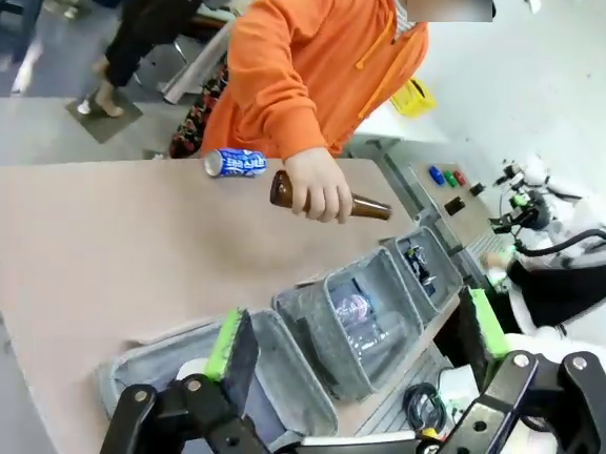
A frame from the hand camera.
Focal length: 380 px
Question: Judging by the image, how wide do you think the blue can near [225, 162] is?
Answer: 5 cm

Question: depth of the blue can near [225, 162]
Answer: 70 cm

